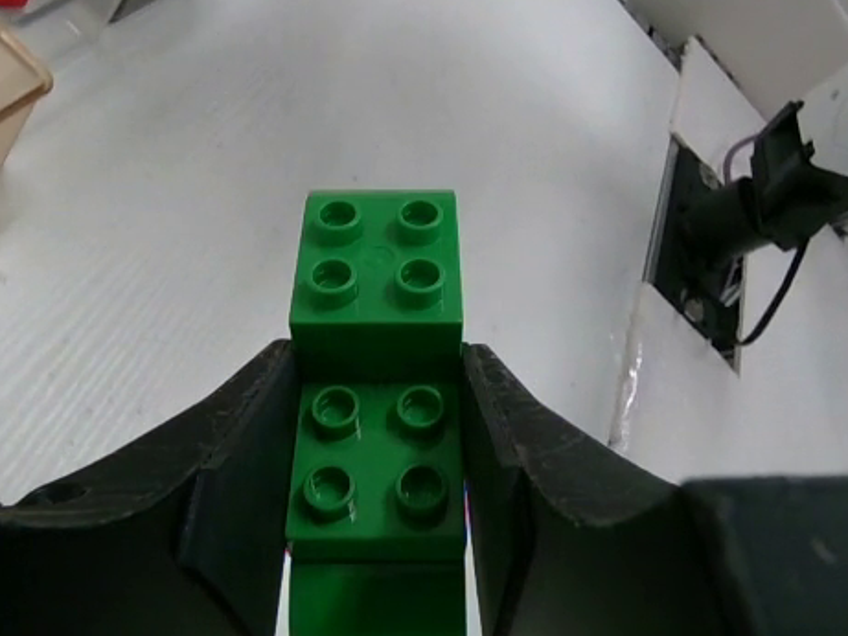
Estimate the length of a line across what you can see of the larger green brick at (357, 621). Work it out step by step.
Real size ≈ 3.1 cm
Edge pixels: (289, 621), (464, 621)
Size in the image = 464 − 289 = 175 px
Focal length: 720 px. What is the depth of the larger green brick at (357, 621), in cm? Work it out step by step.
Distance = focal length × real size / size in the image = 720 × 3.1 / 175 = 12.8 cm
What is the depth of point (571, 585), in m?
0.050
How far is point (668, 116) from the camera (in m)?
0.708
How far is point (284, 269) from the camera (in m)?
0.365
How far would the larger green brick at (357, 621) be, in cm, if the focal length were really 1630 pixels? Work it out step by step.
Distance = focal length × real size / size in the image = 1630 × 3.1 / 175 = 28.9 cm
